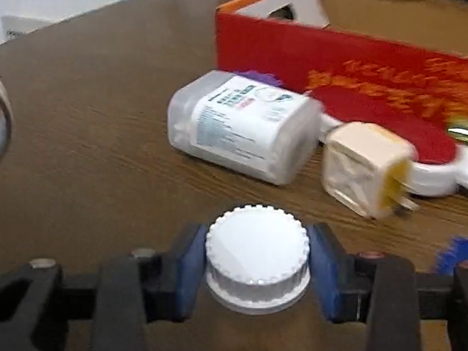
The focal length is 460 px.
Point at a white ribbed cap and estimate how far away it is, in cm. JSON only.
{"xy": [257, 247], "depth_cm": 13.1}
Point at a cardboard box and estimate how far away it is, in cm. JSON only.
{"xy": [441, 59], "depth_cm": 31.9}
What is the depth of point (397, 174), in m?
0.253
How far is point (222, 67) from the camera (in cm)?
40.7
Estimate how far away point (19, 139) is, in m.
0.332
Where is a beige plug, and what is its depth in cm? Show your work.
Location: (365, 163)
Edge pixels: (367, 217), (370, 124)
Span in the image = sqrt((370 - 367)^2 + (217 - 124)^2) = 93 px
Actual span: about 5.5 cm
Depth = focal length * actual span / span in the image = 460 * 5.5 / 93 = 27.2 cm
